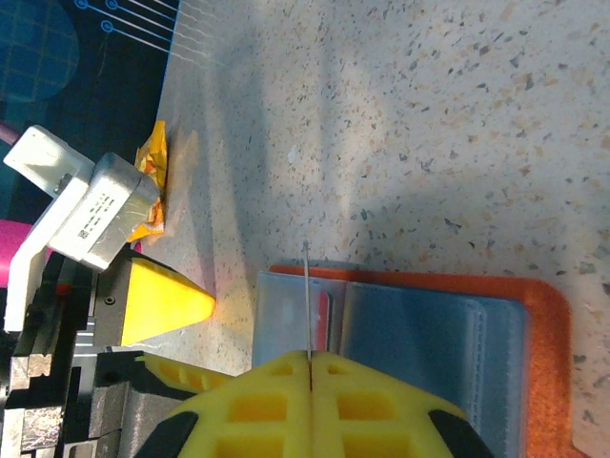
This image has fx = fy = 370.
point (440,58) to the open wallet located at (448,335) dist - 0.092 meters
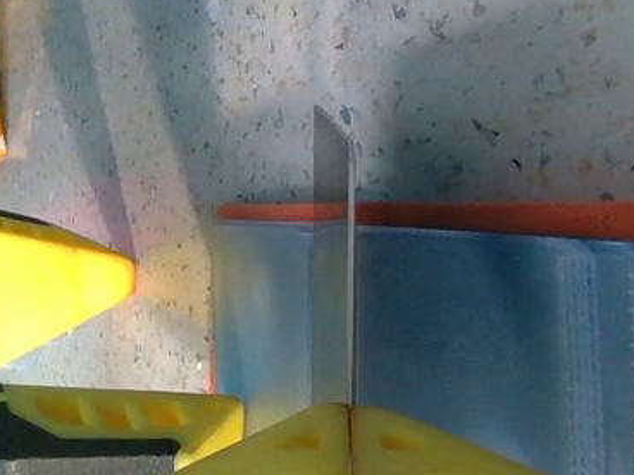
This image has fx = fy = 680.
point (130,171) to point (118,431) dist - 0.132 meters
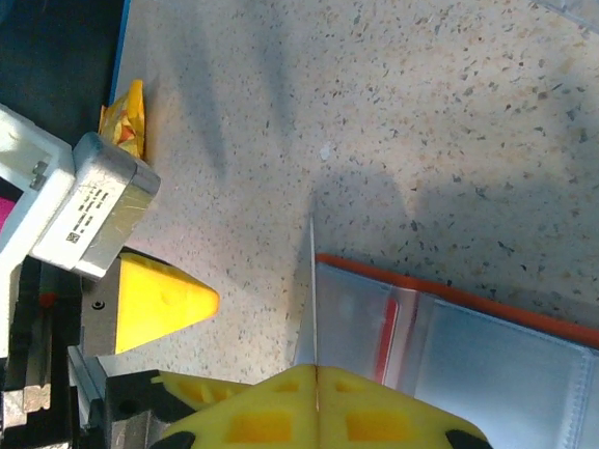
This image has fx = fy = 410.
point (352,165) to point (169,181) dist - 0.234 meters
